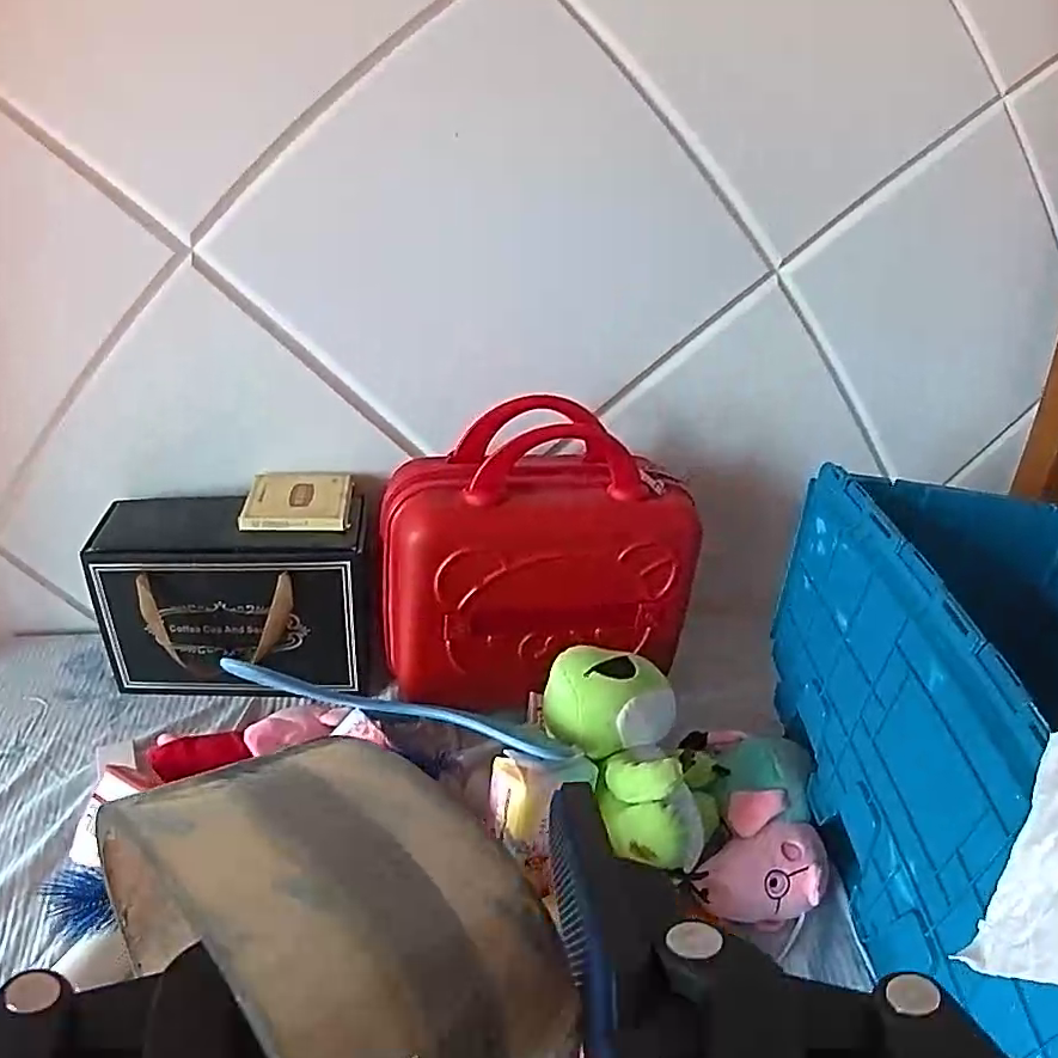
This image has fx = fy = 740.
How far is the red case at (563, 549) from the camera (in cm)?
68.1
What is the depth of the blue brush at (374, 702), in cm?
53.9
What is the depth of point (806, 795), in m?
0.58
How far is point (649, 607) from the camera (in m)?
0.69
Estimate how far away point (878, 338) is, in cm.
72.6
